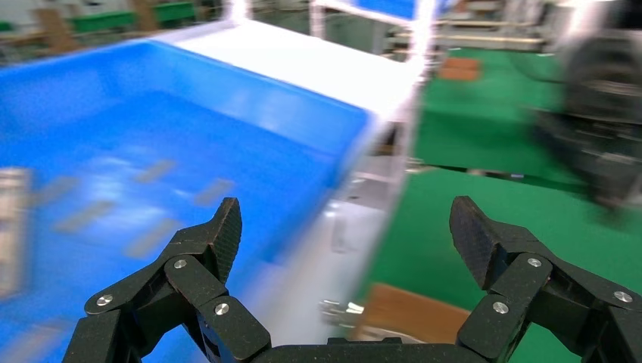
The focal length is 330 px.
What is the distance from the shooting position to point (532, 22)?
247.8 centimetres

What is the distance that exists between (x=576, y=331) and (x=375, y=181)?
1.800m

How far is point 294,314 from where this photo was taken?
66.9 cm

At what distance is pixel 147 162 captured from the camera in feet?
1.177

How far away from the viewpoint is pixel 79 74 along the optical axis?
15.35 inches

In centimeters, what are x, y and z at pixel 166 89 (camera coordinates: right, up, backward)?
(-22.8, 14.1, -48.0)

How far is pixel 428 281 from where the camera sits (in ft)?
1.968

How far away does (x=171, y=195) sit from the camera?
0.325 metres

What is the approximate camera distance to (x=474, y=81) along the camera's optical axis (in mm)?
1559

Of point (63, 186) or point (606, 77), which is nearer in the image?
point (606, 77)

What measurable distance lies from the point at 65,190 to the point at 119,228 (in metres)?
0.080

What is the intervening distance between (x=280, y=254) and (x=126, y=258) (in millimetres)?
124

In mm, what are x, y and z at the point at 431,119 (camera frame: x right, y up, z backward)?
(446, 269, -1342)

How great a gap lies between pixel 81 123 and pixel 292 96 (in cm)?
25.7

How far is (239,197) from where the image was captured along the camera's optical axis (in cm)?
33.7

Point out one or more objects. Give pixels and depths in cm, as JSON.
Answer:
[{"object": "tray", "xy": [114, 128], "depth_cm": 39.6}, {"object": "box", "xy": [409, 314], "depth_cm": 53.1}]

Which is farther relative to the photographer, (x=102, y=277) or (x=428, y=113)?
(x=428, y=113)
